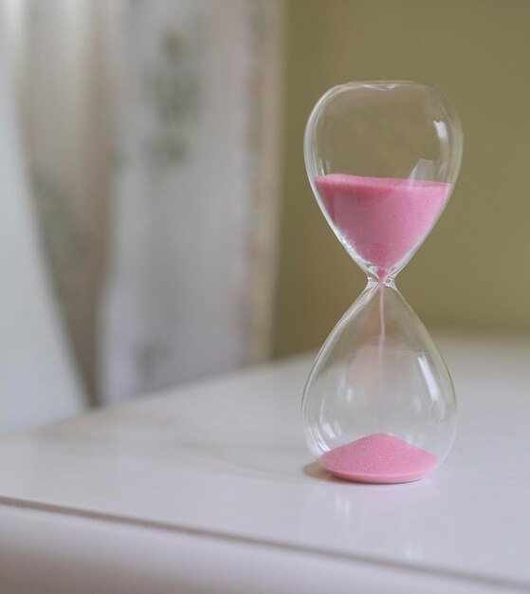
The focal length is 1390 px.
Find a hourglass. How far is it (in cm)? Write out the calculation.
Pixel: (382, 232)
Edge pixels: (379, 482), (382, 83)
Apparent size = sqrt((382 - 379)**2 + (482 - 83)**2) = 399 px
Actual size ~ 14.2 cm
Depth = focal length * actual size / apparent size = 1390 * 14.2 / 399 = 49.5 cm
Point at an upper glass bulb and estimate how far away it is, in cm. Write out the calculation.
Pixel: (382, 168)
Edge pixels: (380, 278), (384, 83)
Apparent size = sqrt((384 - 380)**2 + (278 - 83)**2) = 195 px
Actual size ~ 6.8 cm
Depth = focal length * actual size / apparent size = 1390 * 6.8 / 195 = 48.5 cm
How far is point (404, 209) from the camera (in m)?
0.48
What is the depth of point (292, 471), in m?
0.52
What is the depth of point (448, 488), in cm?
49.1
